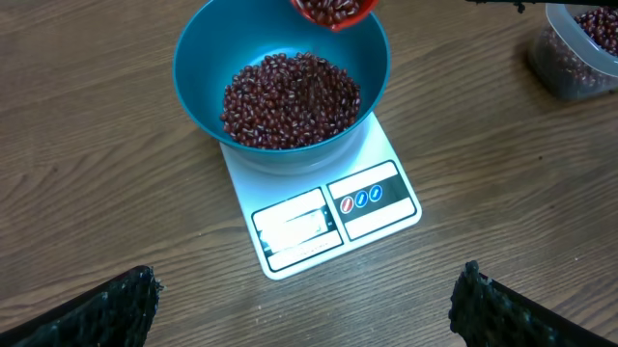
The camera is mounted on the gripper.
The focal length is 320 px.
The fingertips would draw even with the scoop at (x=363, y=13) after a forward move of 13.5 cm.
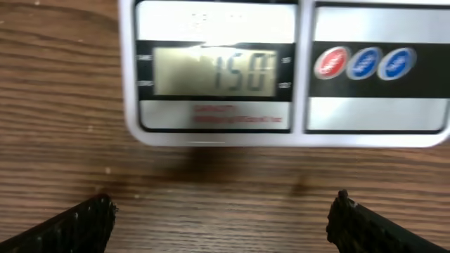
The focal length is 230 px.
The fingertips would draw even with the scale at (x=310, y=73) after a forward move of 2.9 cm.
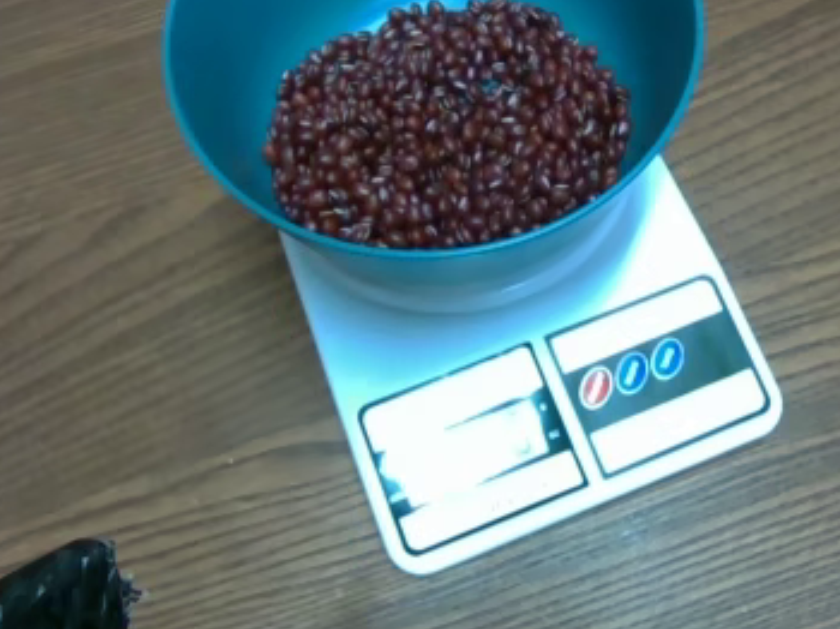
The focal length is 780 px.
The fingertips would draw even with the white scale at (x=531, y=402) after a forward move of 16.9 cm.
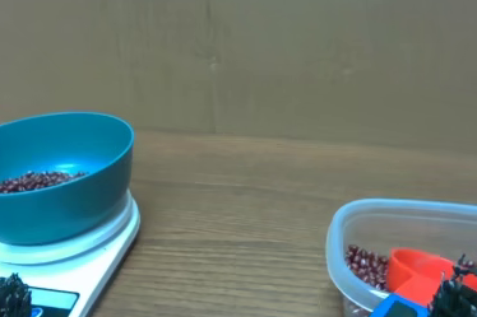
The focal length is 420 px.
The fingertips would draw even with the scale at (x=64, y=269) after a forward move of 19.9 cm.
